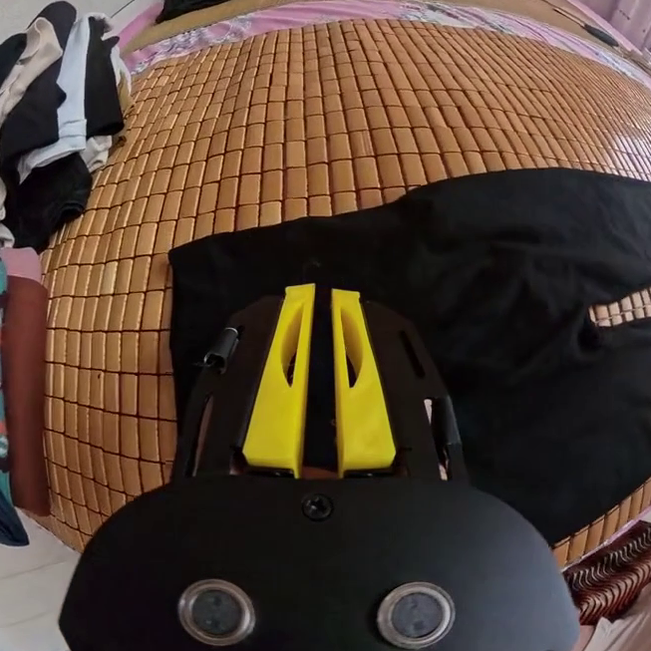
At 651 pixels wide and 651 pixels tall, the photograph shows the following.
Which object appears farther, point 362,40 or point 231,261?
point 362,40

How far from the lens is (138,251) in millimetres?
280

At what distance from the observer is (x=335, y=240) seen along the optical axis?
252mm

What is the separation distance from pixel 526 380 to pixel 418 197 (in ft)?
0.65

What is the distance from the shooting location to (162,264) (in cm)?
27.6

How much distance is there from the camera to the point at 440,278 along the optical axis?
0.757 ft

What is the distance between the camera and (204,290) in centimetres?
25.4

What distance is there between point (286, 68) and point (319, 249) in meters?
0.36

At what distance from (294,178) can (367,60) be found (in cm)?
29.5

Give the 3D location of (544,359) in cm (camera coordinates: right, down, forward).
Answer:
(19.3, 3.6, 20.5)

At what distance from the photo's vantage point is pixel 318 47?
13.65 inches

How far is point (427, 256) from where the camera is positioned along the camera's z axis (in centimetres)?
23.6

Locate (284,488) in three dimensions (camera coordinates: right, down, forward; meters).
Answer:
(-0.009, 0.035, 0.055)

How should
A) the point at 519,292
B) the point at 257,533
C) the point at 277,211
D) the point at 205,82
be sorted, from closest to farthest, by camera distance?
the point at 257,533 → the point at 519,292 → the point at 277,211 → the point at 205,82

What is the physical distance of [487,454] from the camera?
205 millimetres

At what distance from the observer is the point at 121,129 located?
29.1 cm

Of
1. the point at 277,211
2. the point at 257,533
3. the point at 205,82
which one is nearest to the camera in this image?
the point at 257,533

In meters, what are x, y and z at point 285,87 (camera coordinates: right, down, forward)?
(-0.062, -0.355, 0.323)

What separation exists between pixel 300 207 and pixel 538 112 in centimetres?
43.4

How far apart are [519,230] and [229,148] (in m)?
0.35

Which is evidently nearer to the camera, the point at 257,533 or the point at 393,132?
the point at 257,533

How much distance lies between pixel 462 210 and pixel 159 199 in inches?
13.92
